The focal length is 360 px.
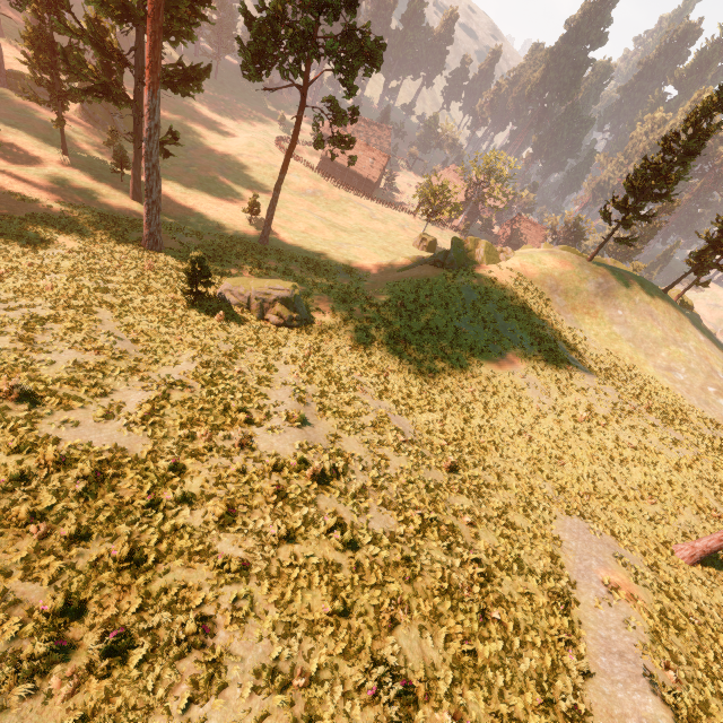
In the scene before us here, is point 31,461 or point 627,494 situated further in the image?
point 627,494

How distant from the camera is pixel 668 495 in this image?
1862 cm

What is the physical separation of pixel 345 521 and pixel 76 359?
11.8 m

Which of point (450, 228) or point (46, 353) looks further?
point (450, 228)

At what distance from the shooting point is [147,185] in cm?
2562

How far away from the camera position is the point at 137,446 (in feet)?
35.0

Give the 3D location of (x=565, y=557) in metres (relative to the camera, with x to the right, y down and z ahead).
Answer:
(7.68, 7.38, 13.61)

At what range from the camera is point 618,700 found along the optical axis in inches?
350

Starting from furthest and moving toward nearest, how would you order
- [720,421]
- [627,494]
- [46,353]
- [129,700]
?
[720,421]
[627,494]
[46,353]
[129,700]

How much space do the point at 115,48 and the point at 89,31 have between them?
10.7 ft

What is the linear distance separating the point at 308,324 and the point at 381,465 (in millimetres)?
14721

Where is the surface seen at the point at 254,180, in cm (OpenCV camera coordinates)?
(-1609, -2734, 5450)

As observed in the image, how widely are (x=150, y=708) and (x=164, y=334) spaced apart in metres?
15.9

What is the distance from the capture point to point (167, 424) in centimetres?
1203

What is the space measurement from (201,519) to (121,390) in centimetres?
708

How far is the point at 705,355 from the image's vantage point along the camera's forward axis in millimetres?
34906

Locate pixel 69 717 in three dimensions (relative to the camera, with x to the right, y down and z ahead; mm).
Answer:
(-4380, 5346, 5422)

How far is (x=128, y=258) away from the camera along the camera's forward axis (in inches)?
1021

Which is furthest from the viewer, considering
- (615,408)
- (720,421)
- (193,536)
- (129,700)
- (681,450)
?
(720,421)

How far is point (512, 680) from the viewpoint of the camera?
8352 millimetres

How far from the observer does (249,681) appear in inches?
248

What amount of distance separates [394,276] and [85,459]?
3077cm

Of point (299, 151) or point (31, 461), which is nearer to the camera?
point (31, 461)
